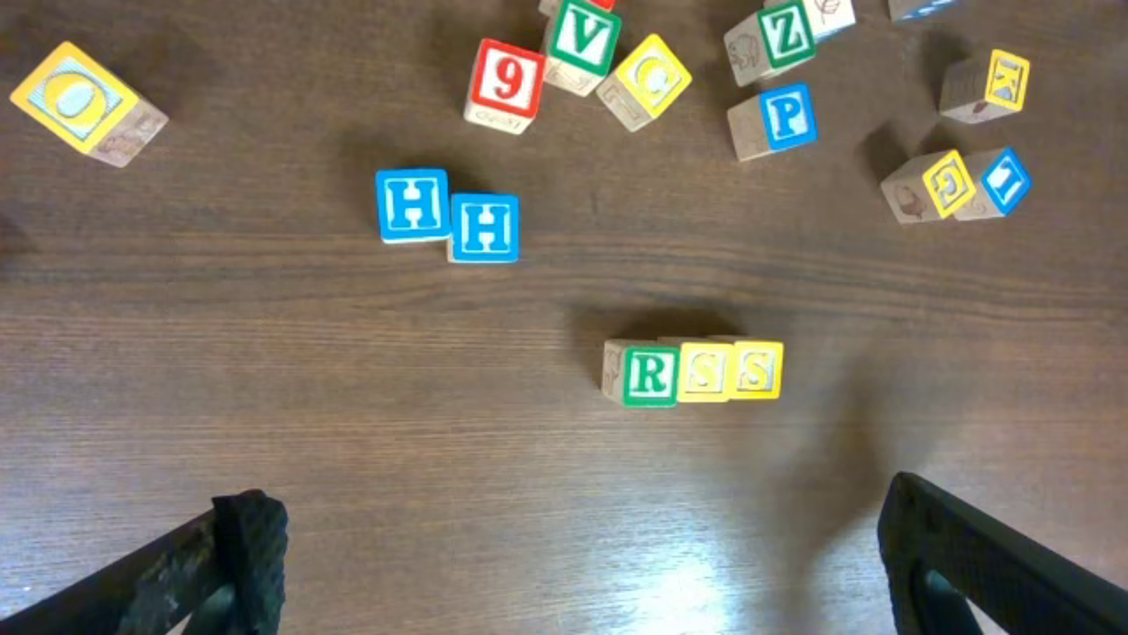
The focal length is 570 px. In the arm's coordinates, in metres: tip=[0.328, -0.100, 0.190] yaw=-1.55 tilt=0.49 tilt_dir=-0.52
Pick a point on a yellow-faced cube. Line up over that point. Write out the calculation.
Yellow-faced cube: at (753, 381)
Spot straight below the gripper: (455, 368)
Error right in the picture ≈ 0.155 m
Error up in the picture ≈ -0.007 m
Picture right, in the arm's axes = (cos(yaw), sin(yaw)) = (cos(-1.55), sin(-1.55)) = (0.021, -1.000)
Picture up, in the arm's axes = (-sin(yaw), cos(yaw)) = (1.000, 0.021)
Move = error right × picture right + error up × picture up = 0.155 × (0.021, -1.000) + (-0.007) × (1.000, 0.021) = (-0.004, -0.155) m
Target = tip + move = (0.328, -0.100) + (-0.004, -0.155) = (0.324, -0.255) m
Length of the move = √((-0.004)² + (-0.155)²) = 0.155 m
Lined up before moving (within 0.02 m)? 0.155 ≥ 0.02, so no
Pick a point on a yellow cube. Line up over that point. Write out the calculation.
Yellow cube: at (73, 94)
Spot straight below the gripper: (455, 368)
Error right in the picture ≈ -0.147 m
Error up in the picture ≈ 0.112 m
Picture right, in the arm's axes = (cos(yaw), sin(yaw)) = (cos(-1.55), sin(-1.55)) = (0.021, -1.000)
Picture up, in the arm's axes = (-sin(yaw), cos(yaw)) = (1.000, 0.021)
Move = error right × picture right + error up × picture up = -0.147 × (0.021, -1.000) + 0.112 × (1.000, 0.021) = (0.109, 0.149) m
Target = tip + move = (0.328, -0.100) + (0.109, 0.149) = (0.437, 0.049) m
Length of the move = √(0.109² + 0.149²) = 0.185 m
Lined up before moving (within 0.02 m)? 0.185 ≥ 0.02, so no
